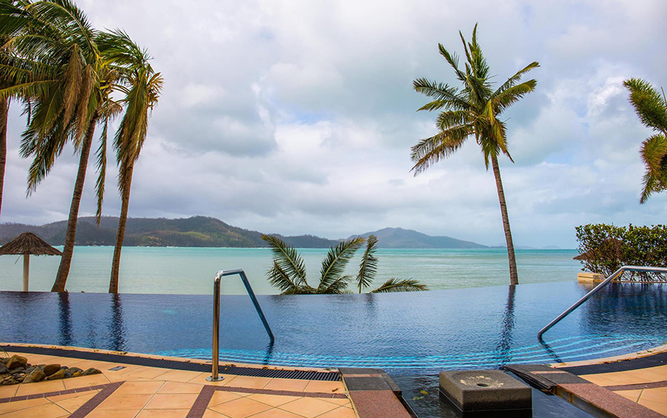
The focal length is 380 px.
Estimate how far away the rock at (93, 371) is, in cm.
334.4
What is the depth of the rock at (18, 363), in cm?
341.2
